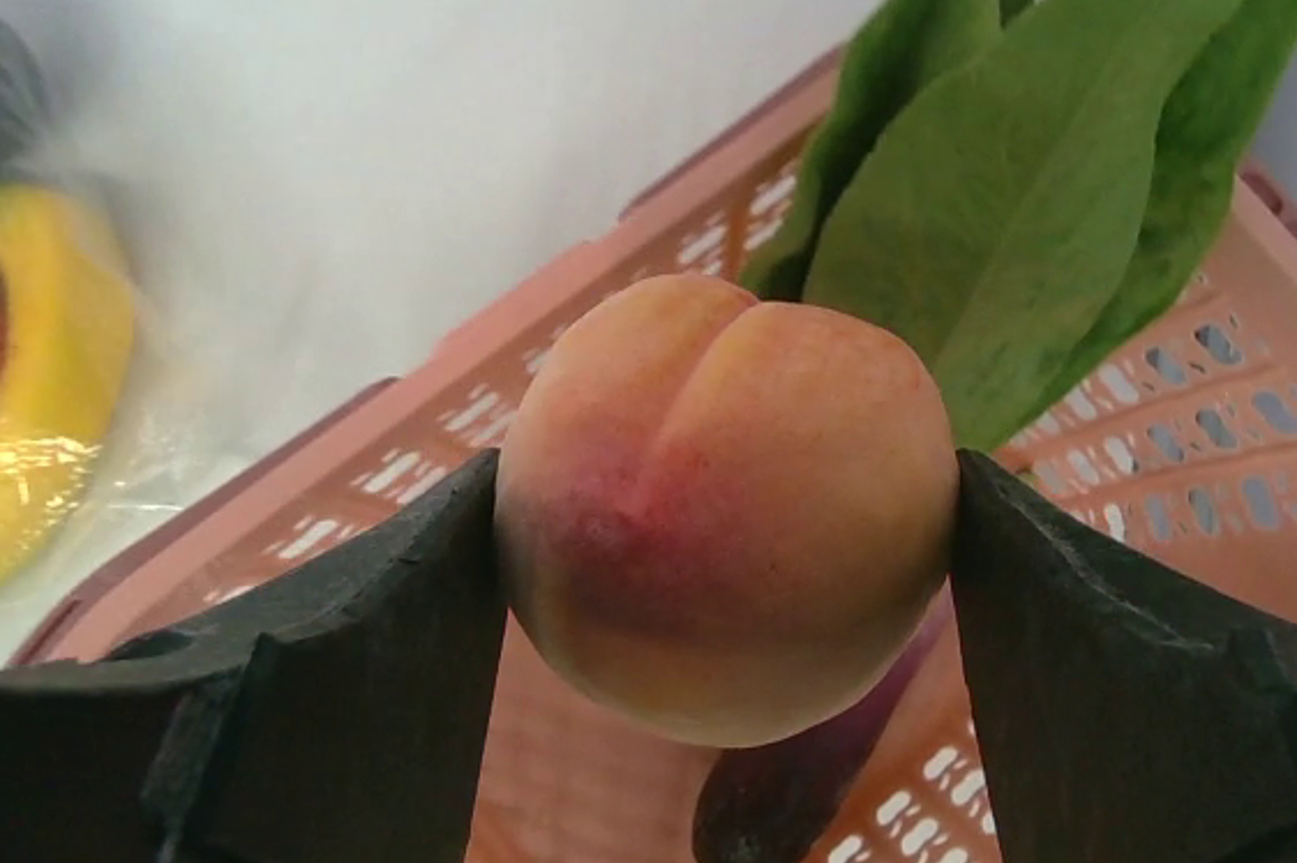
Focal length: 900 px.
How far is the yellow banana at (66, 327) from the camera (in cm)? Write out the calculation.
True size ≈ 11.5 cm
Edge pixels: (66, 197), (66, 518)
Size in the image = 518 − 197 = 321 px
Depth = focal length × true size ÷ size in the image = 900 × 11.5 ÷ 321 = 32.2 cm
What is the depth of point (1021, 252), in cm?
18.5
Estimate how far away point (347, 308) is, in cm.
34.7
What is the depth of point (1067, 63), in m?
0.159
